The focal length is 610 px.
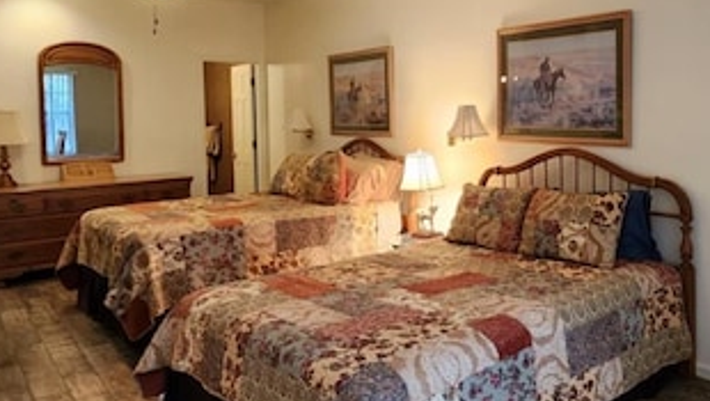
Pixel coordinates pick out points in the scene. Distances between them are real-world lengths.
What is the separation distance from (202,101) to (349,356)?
5159 millimetres

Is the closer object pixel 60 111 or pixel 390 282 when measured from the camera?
pixel 390 282

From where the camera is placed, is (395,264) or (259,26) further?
(259,26)

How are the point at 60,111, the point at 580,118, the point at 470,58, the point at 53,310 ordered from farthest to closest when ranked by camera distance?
the point at 60,111, the point at 53,310, the point at 470,58, the point at 580,118

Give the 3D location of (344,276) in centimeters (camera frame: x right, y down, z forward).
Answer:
(-2, 34, 295)

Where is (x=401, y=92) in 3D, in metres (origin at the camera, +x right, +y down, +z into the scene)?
(0.40, -0.86, 4.79)

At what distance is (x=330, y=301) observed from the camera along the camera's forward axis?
2.57 m

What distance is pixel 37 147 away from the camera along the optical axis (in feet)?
19.8

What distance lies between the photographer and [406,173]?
4.26 metres

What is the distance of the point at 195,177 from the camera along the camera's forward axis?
6757 mm

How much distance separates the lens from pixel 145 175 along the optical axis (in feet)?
21.1

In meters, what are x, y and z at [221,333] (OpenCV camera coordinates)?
(-0.47, 0.48, 2.51)

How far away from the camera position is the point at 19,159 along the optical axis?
19.6ft

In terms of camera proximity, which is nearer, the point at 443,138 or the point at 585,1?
the point at 585,1

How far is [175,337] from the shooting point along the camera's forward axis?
2.80 meters

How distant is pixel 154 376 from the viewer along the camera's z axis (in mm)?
2942

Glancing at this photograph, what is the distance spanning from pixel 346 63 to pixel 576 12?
8.16 ft

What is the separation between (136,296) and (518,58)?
262cm

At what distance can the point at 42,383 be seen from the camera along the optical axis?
3675 mm

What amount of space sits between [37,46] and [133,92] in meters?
0.85

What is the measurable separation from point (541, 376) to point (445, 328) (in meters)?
0.45

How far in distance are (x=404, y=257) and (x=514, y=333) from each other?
112cm

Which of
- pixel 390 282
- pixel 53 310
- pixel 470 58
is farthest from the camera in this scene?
pixel 53 310
